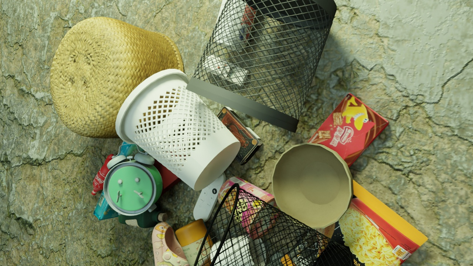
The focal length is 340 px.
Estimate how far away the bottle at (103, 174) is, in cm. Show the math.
Edge pixels: (108, 155), (94, 195)
Actual span ≈ 11.8 cm
Span in the image = √((108 - 94)² + (195 - 155)²) = 42 px
Distance = focal length · actual span / span in the image = 340 · 11.8 / 42 = 95.5 cm
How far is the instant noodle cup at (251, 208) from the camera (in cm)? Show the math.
Edge pixels: (225, 180), (272, 227)
Actual span ≈ 13.5 cm
Span in the image = √((272 - 225)² + (227 - 180)²) = 66 px
Distance = focal length · actual span / span in the image = 340 · 13.5 / 66 = 69.5 cm
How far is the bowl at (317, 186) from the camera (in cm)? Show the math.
Edge pixels: (313, 143), (313, 228)
Actual span ≈ 15.6 cm
Span in the image = 228 - 143 = 85 px
Distance = focal length · actual span / span in the image = 340 · 15.6 / 85 = 62.4 cm
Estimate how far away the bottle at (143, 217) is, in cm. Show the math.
Edge pixels: (122, 223), (162, 212)
Actual span ≈ 10.4 cm
Span in the image = √((162 - 122)² + (223 - 212)²) = 41 px
Distance = focal length · actual span / span in the image = 340 · 10.4 / 41 = 86.2 cm
